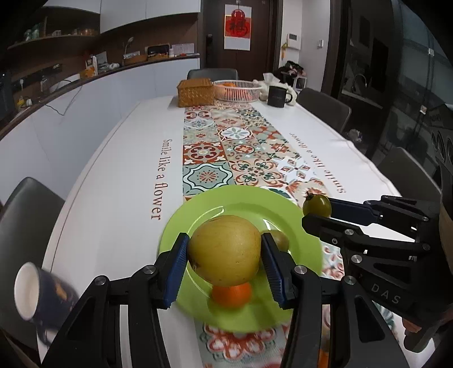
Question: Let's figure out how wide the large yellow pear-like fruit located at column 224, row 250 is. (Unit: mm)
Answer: Approximately 46 millimeters.

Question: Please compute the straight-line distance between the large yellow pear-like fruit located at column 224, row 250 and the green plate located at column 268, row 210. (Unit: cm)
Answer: Approximately 18.3 centimeters.

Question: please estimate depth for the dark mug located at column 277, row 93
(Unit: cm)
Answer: Approximately 67.6 centimeters.

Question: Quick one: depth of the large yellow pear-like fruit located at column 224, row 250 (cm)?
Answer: Approximately 9.7 centimeters.

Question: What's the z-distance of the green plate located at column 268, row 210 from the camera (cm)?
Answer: Approximately 26.7 centimeters.

